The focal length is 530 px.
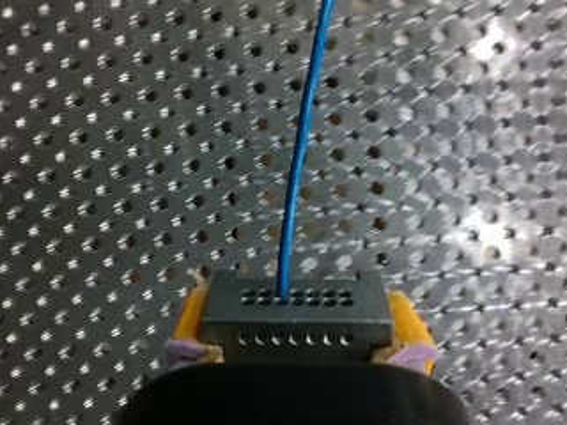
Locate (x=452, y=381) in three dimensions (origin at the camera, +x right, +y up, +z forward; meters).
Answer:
(0.094, -0.094, 0.294)

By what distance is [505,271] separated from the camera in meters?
0.291

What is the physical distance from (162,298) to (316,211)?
99 millimetres

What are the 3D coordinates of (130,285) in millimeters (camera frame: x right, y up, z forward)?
(-86, -41, 299)

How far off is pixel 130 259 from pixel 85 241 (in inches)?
1.04

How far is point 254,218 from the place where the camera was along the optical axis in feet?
0.969

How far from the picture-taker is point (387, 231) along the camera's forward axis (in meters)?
0.293

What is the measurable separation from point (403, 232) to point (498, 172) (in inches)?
2.38

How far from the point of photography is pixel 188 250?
11.70 inches

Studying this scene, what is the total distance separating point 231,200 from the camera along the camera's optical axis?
29.9 centimetres

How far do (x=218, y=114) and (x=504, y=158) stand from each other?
0.157 metres

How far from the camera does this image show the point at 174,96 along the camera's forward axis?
295 mm

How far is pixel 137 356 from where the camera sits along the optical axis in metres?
0.300

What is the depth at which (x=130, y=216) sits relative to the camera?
0.298m
